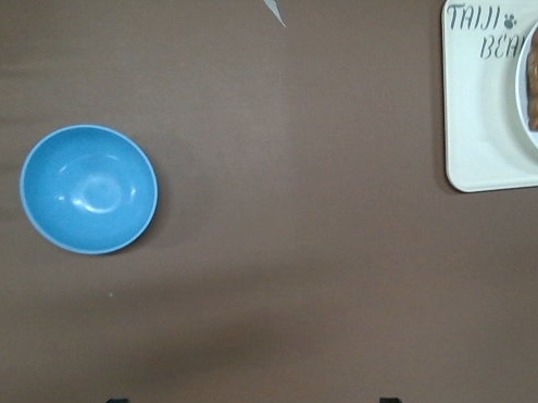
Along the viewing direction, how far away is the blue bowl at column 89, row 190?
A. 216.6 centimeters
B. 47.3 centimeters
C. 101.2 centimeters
B
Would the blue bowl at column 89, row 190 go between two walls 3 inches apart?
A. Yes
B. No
B
